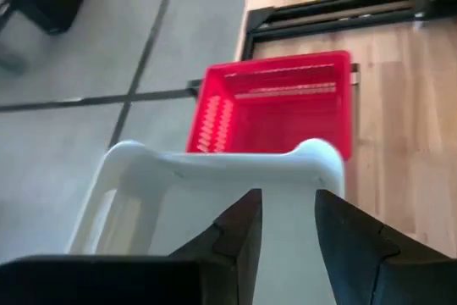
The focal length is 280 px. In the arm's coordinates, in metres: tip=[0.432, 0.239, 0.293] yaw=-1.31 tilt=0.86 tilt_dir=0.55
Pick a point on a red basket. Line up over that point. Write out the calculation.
Red basket: pixel (275, 102)
Where the gripper would land: (349, 265)
Error right in the image ≈ -0.052 m
Error up in the image ≈ 0.172 m
Image right, in the arm's axes = (cos(yaw), sin(yaw)) = (cos(-1.31), sin(-1.31)) = (0.258, -0.966)
Image up, in the arm's axes = (-sin(yaw), cos(yaw)) = (0.966, 0.258)
Move = error right * image right + error up * image up = -0.052 * (0.258, -0.966) + 0.172 * (0.966, 0.258) = (0.153, 0.095) m
Goal = tip + move = (0.432, 0.239) + (0.153, 0.095) = (0.585, 0.334) m
Length of the move = sqrt(0.153^2 + 0.095^2) = 0.180 m
Lined up already (within 0.02 m)? 0.180 >= 0.02, so no
